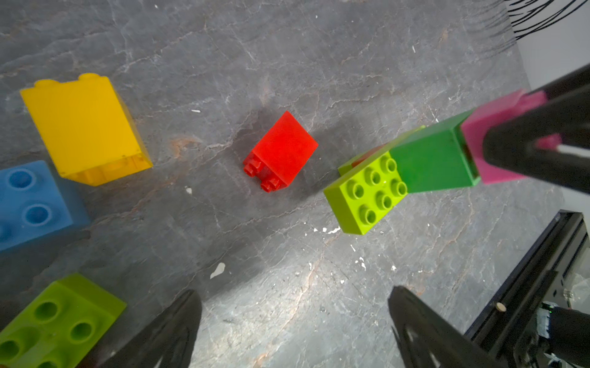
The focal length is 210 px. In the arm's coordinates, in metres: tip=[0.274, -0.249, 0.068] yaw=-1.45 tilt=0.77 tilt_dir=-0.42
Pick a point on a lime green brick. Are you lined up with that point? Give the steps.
Lime green brick: at (54, 332)
Going straight down, the gripper lands at: (255, 273)
Error right in the image ≈ -0.096 m
Error up in the image ≈ -0.011 m
Image right, in the arm's axes = (cos(yaw), sin(yaw)) = (cos(-1.45), sin(-1.45)) = (0.121, -0.993)
Image up, in the arm's axes = (-sin(yaw), cos(yaw)) = (0.993, 0.121)
Move = error right × image right + error up × image up = -0.096 × (0.121, -0.993) + (-0.011) × (0.993, 0.121) = (-0.023, 0.094) m
Target = tip + move = (0.274, -0.249) + (-0.023, 0.094) = (0.251, -0.155) m
Length of the move = √((-0.023)² + 0.094²) = 0.097 m
Lined up (within 0.02 m)? 0.097 ≥ 0.02, so no
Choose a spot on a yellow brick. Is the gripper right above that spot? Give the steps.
Yellow brick: at (78, 111)
Going straight down, the gripper lands at: (255, 273)
Error right in the image ≈ -0.095 m
Error up in the image ≈ 0.081 m
Image right, in the arm's axes = (cos(yaw), sin(yaw)) = (cos(-1.45), sin(-1.45)) = (0.121, -0.993)
Image up, in the arm's axes = (-sin(yaw), cos(yaw)) = (0.993, 0.121)
Move = error right × image right + error up × image up = -0.095 × (0.121, -0.993) + 0.081 × (0.993, 0.121) = (0.069, 0.104) m
Target = tip + move = (0.274, -0.249) + (0.069, 0.104) = (0.343, -0.145) m
Length of the move = √(0.069² + 0.104²) = 0.125 m
Lined up (within 0.02 m)? 0.125 ≥ 0.02, so no
